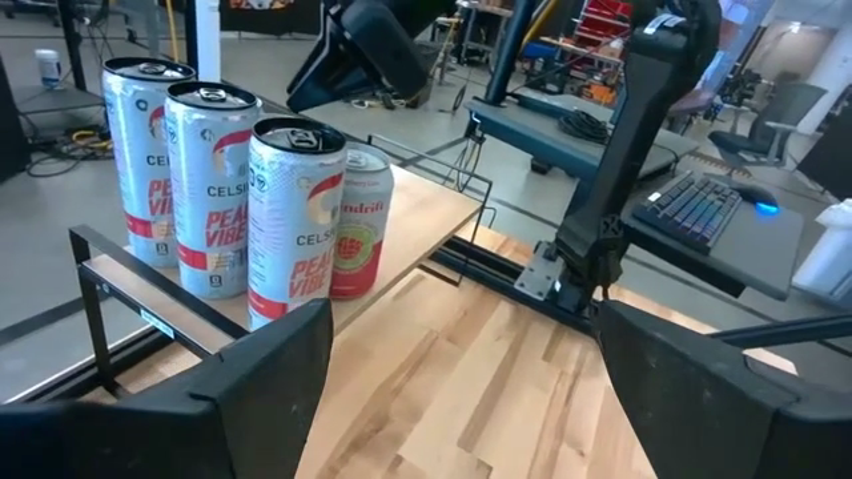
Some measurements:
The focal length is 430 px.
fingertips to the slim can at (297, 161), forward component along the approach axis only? 14.1 cm.
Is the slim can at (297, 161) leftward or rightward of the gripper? I'd say left.
